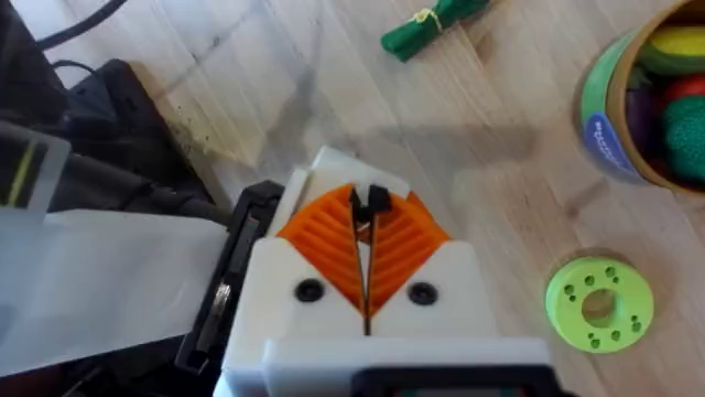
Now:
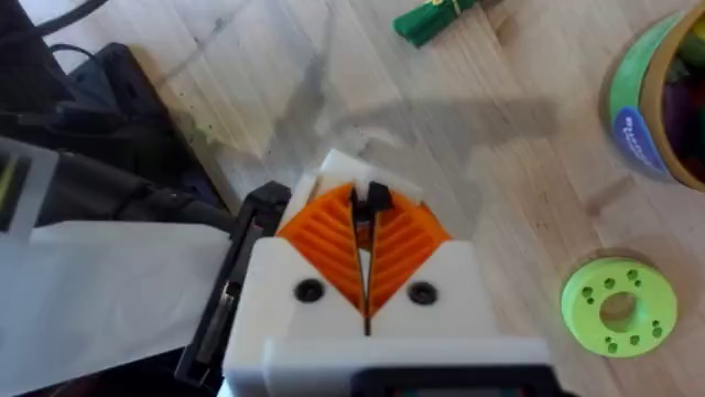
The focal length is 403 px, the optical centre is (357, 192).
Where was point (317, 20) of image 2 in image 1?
[309, 37]
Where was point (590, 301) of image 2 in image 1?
[573, 298]
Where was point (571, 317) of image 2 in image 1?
[555, 314]
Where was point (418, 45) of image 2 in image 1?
[403, 60]
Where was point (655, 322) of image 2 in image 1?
[634, 317]
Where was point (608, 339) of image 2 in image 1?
[591, 334]
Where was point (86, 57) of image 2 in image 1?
[88, 73]
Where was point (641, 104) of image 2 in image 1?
[608, 109]
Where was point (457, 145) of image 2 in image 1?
[443, 152]
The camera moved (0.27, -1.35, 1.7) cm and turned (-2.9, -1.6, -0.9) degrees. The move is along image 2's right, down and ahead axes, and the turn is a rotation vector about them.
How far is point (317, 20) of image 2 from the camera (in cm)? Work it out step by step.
Same point in image 1: (309, 37)
Lens distortion: small
Without the rotation = (309, 37) rotated by (2.9, 1.6, 0.9) degrees = (322, 13)
Parallax in y = 13 - 20 = -7 px, too small to triangulate
Estimated depth ≈ 35.9 cm
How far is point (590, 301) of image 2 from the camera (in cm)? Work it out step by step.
Same point in image 1: (573, 298)
Lens distortion: small
Without the rotation = (573, 298) rotated by (2.9, 1.6, 0.9) degrees = (583, 281)
Parallax in y = 281 - 301 = -20 px
Pixels from centre = 281 - 192 = 89 px
Depth = (focal length · move down - pixels from centre · move ahead) / parallax = (403 · (-1.35) - 89 · 1.7) / (-20) = (-544.05 - 151.3) / (-20) = -695.35 / (-20) = 34.8 cm
